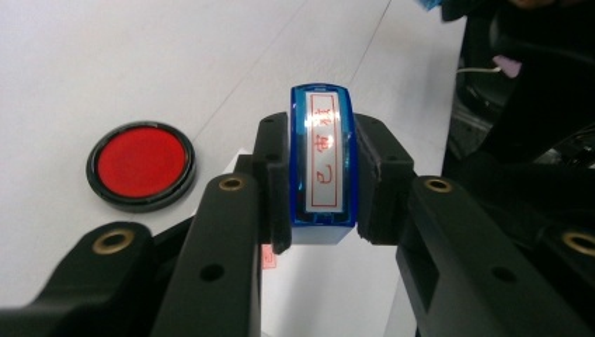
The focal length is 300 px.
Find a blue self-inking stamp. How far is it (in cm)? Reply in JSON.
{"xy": [323, 159], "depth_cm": 9.7}
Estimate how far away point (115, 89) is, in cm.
24.9
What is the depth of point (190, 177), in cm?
21.0
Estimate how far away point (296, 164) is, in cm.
9.7
